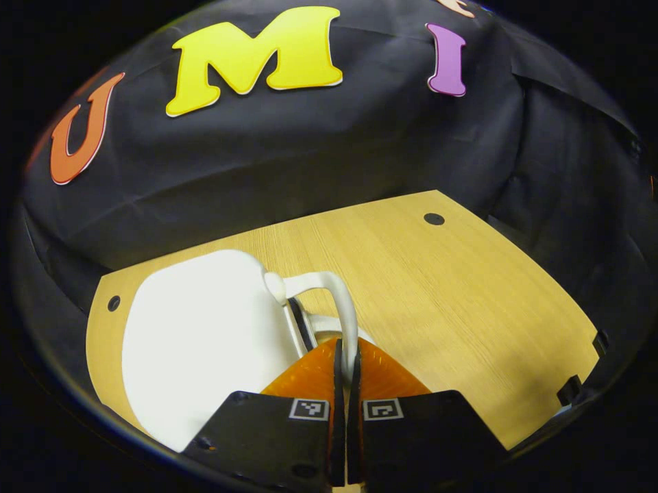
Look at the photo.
Checking: how far is the spot at pixel [453, 365] from my camera right now (m)? Digits only. 0.217
How far does the spot at pixel [409, 160] lie from the point of view of this shot (m)? Digits only. 0.456
depth from camera for the spot at pixel [369, 253]
(in m) Digits only. 0.400
